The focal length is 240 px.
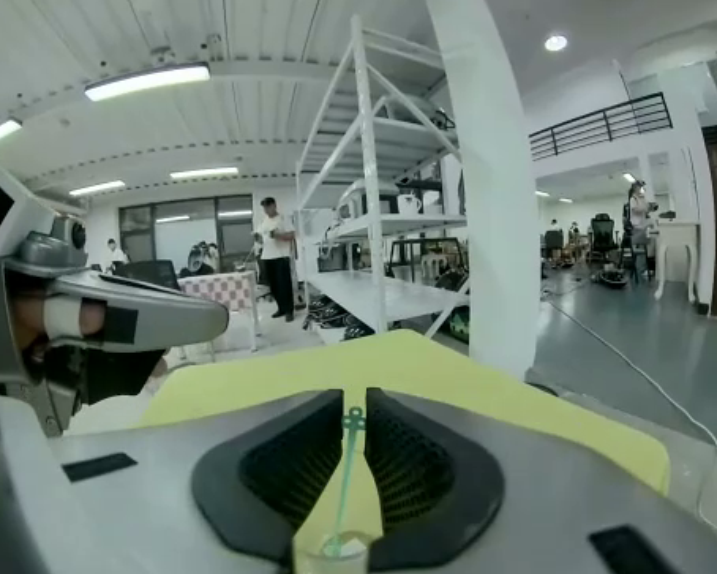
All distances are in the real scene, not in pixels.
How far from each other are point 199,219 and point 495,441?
18.137 feet

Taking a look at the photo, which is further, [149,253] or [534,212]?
[149,253]

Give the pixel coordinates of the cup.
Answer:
[329, 565]

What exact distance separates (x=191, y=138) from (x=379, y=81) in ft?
11.556

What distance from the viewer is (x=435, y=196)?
20.830ft

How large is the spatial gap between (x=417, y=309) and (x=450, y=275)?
0.656 m

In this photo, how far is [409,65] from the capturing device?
90.6cm

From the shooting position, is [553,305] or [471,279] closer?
[471,279]

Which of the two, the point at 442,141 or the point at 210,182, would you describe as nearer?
the point at 442,141

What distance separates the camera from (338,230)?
1.218 meters

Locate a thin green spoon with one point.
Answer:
(341, 490)

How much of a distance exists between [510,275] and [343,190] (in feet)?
4.837

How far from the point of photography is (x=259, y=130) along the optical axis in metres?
2.955

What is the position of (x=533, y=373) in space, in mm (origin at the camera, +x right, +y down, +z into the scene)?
(773, 396, 901)

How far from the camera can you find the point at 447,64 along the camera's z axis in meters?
0.805

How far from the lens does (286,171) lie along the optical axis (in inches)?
168.67

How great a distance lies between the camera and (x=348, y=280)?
6.868ft

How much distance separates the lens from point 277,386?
1.414 ft

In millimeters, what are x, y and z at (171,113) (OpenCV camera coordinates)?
(-2318, -2104, 2039)
